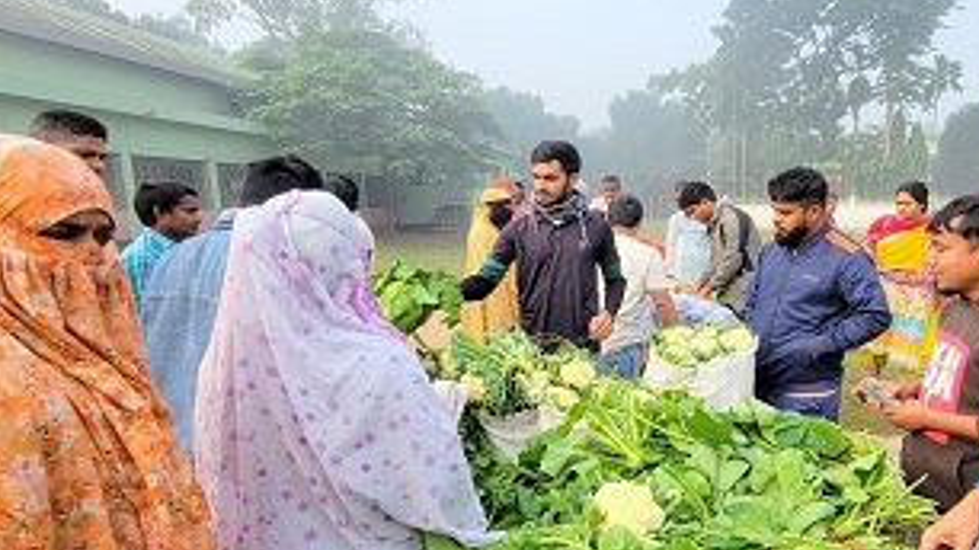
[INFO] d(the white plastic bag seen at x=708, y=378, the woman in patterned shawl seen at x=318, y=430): 168 cm
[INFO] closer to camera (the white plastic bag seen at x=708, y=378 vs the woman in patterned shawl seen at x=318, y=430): the woman in patterned shawl
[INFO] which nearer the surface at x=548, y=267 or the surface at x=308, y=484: the surface at x=308, y=484
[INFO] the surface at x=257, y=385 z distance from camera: 169 cm
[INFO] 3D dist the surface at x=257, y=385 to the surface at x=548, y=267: 193 cm
